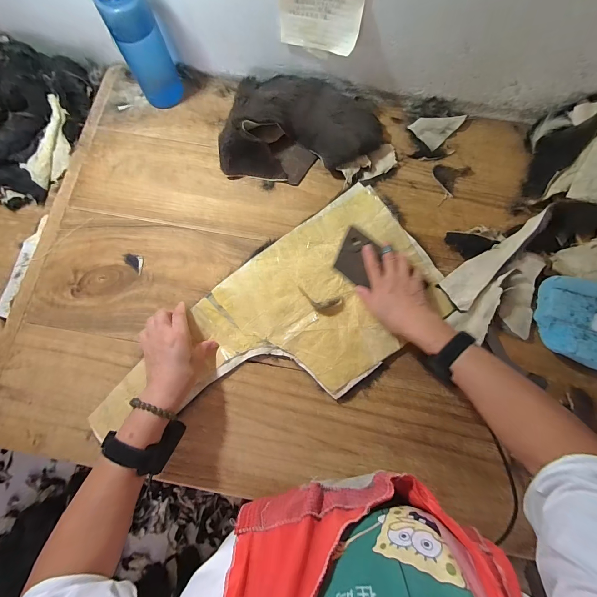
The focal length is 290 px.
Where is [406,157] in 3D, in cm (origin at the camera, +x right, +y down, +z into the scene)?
(21.6, -28.0, 58.0)

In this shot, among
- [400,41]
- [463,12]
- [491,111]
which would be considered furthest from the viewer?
[491,111]

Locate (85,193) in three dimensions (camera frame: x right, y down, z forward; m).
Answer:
(-0.423, -0.209, 0.578)

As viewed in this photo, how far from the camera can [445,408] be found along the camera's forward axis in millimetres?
477

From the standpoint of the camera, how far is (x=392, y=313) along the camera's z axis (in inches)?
17.69

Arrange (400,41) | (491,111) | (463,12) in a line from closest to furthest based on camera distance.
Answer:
1. (463,12)
2. (400,41)
3. (491,111)

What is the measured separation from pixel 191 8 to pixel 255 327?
57.9 centimetres

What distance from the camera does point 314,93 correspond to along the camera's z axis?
0.567 m

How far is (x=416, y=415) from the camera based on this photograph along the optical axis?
47.2cm

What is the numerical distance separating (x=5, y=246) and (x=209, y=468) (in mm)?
603

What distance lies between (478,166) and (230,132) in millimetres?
483

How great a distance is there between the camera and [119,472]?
1.132 ft

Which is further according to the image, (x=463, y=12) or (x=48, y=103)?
(x=48, y=103)

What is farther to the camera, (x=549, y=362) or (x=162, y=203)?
(x=162, y=203)

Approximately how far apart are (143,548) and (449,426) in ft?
4.935

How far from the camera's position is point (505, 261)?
51.7 centimetres

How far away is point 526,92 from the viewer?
538 millimetres

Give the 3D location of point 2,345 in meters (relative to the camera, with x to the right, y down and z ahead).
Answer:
(-0.506, 0.080, 0.497)

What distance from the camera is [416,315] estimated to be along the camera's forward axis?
1.395 feet

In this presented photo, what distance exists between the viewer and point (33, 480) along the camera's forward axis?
1.324 metres

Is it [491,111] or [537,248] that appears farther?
[491,111]

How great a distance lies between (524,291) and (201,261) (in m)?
0.581

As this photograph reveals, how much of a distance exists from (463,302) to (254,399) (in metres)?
0.389
